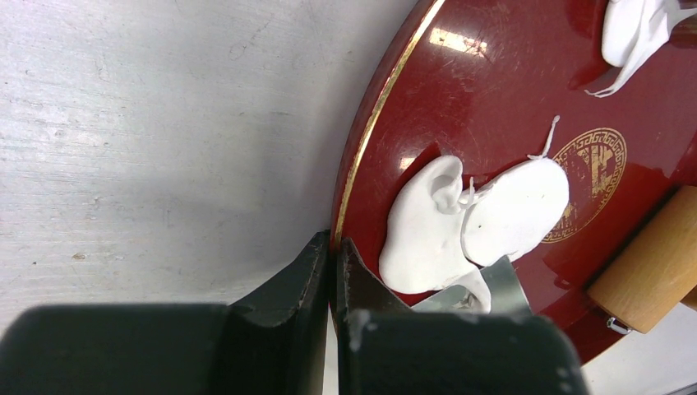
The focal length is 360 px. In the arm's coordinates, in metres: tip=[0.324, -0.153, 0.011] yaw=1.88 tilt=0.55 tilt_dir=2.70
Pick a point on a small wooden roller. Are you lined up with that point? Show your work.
Small wooden roller: at (647, 280)
Going straight down, the gripper lands at: (332, 238)
Offset right in the image ≈ 0.210 m
Offset up in the image ≈ -0.068 m
Image right, in the arm's axes = (cos(yaw), sin(yaw)) = (cos(1.88), sin(1.88)) = (-0.304, 0.953)
Image up, in the arm's axes = (-sin(yaw), cos(yaw)) = (-0.953, -0.304)
Move = offset right * image right + offset up * image up = 0.210 * (-0.304, 0.953) + (-0.068) * (-0.953, -0.304) = (0.001, 0.221) m
Target = tip + move = (0.324, -0.153) + (0.001, 0.221) = (0.325, 0.068) m
Distance to move = sqrt(0.001^2 + 0.221^2) = 0.221 m
Lined up (within 0.02 m)? 0.221 >= 0.02, so no
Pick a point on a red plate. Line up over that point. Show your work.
Red plate: at (490, 67)
Going straight down, the gripper lands at: (332, 238)
Offset right in the image ≈ 0.064 m
Offset up in the image ≈ 0.067 m
Image right, in the arm's axes = (cos(yaw), sin(yaw)) = (cos(1.88), sin(1.88)) = (-0.304, 0.953)
Image up, in the arm's axes = (-sin(yaw), cos(yaw)) = (-0.953, -0.304)
Move = offset right * image right + offset up * image up = 0.064 * (-0.304, 0.953) + 0.067 * (-0.953, -0.304) = (-0.083, 0.041) m
Target = tip + move = (0.324, -0.153) + (-0.083, 0.041) = (0.241, -0.112) m
Distance to move = sqrt((-0.083)^2 + 0.041^2) = 0.093 m
Lined up to begin with (within 0.02 m)? 0.093 >= 0.02, so no
